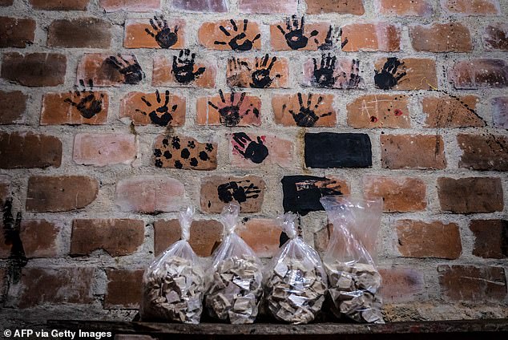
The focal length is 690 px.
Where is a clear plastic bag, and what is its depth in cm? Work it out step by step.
Pixel: (354, 258)
Endpoints: (349, 197), (357, 321)
Size in pixels = √((357 - 349)² + (321 - 197)²) = 124 px
True size ≈ 37.6 cm
Depth = focal length · true size / size in pixels = 690 · 37.6 / 124 = 209.2 cm
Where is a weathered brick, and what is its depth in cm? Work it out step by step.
Pixel: (56, 285)
Endpoints: (20, 289), (93, 283)
Size in pixels = √((93 - 20)² + (289 - 283)²) = 73 px
True size ≈ 23.3 cm
Depth = focal length · true size / size in pixels = 690 · 23.3 / 73 = 220.2 cm
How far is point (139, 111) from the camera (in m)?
2.343
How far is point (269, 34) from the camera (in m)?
2.428
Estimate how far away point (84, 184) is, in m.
2.280
